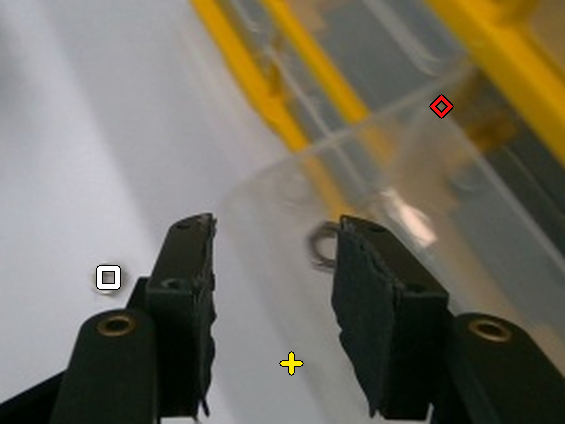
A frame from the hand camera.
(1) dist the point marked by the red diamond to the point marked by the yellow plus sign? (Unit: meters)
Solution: 0.202 m
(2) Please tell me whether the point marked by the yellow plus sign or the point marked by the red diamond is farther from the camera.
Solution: the point marked by the yellow plus sign
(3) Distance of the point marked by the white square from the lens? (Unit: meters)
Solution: 0.321 m
